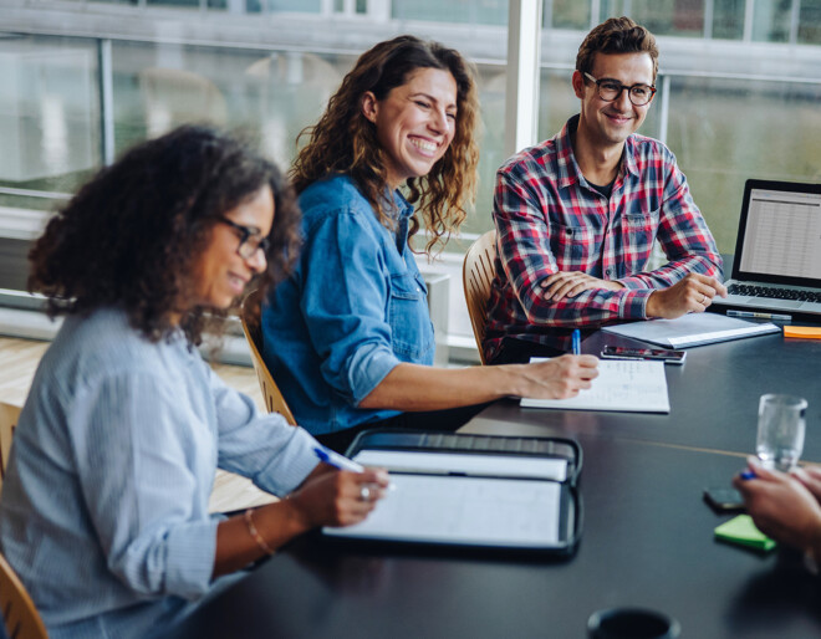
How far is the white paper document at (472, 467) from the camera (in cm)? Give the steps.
Opposite edges: (353, 458), (566, 470)
Real size across the view ≈ 30.3 cm
Size in pixels = √((566 − 353)² + (470 − 458)²) = 213 px
Focal length ≈ 980 px
Distance = focal length × real size / size in pixels = 980 × 30.3 / 213 = 139.4 cm
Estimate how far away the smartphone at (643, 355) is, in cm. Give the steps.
Opposite edges: (602, 350), (685, 358)
Real size across the view ≈ 17.5 cm
Size in pixels = √((685 − 602)² + (358 − 350)²) = 83 px
Distance = focal length × real size / size in pixels = 980 × 17.5 / 83 = 206.6 cm
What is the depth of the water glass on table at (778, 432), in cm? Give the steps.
Opposite edges: (784, 394), (778, 470)
Real size across the view ≈ 11.1 cm
Size in pixels = √((784 − 778)² + (470 − 394)²) = 76 px
Distance = focal length × real size / size in pixels = 980 × 11.1 / 76 = 143.1 cm
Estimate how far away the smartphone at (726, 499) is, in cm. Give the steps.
Opposite edges: (704, 500), (743, 498)
Real size across the view ≈ 5.3 cm
Size in pixels = √((743 − 704)² + (500 − 498)²) = 39 px
Distance = focal length × real size / size in pixels = 980 × 5.3 / 39 = 133.2 cm
